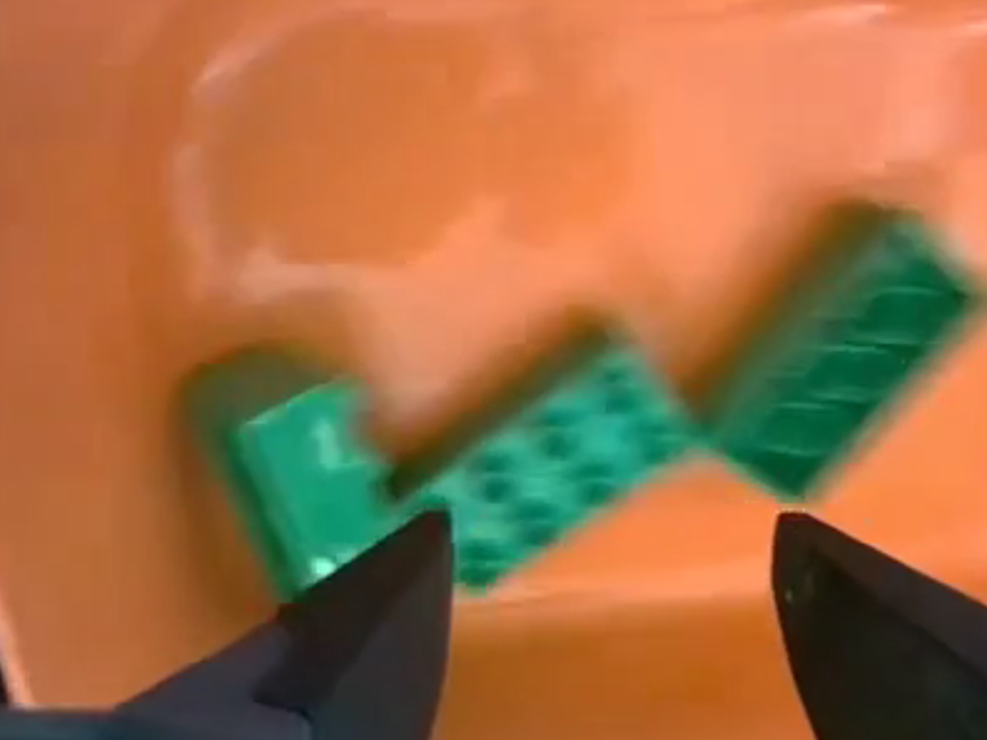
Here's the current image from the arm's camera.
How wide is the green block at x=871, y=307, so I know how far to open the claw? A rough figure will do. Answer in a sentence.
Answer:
The green block at x=871, y=307 has a width of 42 mm.
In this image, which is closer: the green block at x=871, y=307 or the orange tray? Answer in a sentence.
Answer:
Weighing the green block at x=871, y=307 against the orange tray for camera distance, the nearer is the orange tray.
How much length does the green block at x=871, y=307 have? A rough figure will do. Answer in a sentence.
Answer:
In the real world, the longest dimension of the green block at x=871, y=307 is about 76 mm.
